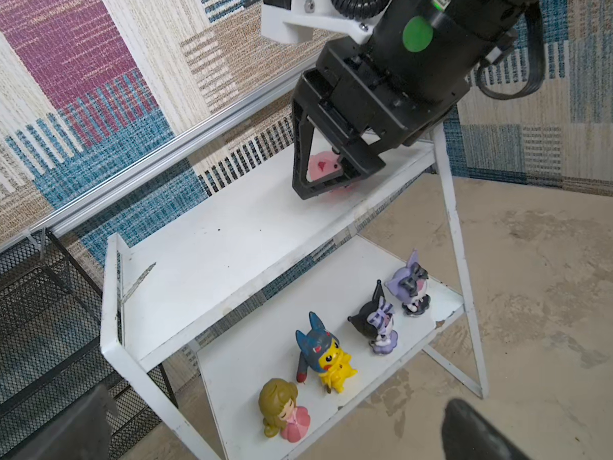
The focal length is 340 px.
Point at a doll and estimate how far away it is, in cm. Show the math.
Position in the image: (286, 418)
Opposite edges: (277, 378), (290, 442)
Span in the image = sqrt((290 - 277)**2 + (442 - 378)**2) = 65 px
Actual span ~ 6.1 cm
Depth = focal length * actual span / span in the image = 340 * 6.1 / 65 = 31.9 cm
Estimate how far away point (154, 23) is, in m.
0.526
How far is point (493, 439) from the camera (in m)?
0.073
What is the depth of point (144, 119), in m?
0.554
